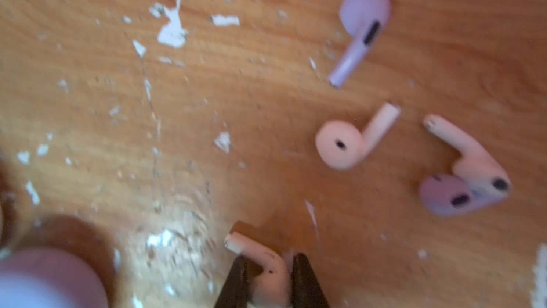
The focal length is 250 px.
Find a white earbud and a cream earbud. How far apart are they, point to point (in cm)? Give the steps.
White earbud: at (344, 146), depth ≈ 8.6 cm
Cream earbud: at (476, 168), depth ≈ 8.6 cm
Offset in the image plane ≈ 4.7 cm
Depth offset = 8.6 − 8.6 = 0.0 cm
Distance = √(offset in the image plane² + depth offset²) = √(4.7² + 0.0²) = 4.7 cm
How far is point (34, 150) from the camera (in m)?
0.098
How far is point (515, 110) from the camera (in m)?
0.096
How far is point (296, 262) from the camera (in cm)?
8.7
